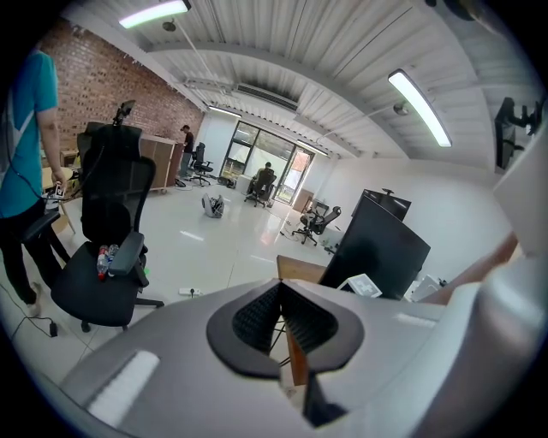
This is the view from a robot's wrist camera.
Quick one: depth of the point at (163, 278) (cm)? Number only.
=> 84.7
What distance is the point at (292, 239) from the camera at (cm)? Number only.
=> 261.6
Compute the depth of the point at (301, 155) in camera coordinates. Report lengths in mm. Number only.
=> 4968
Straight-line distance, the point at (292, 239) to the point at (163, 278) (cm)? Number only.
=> 219.7
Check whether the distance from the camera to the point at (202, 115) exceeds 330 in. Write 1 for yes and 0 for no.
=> 0
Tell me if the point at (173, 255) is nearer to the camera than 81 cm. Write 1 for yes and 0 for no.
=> 0
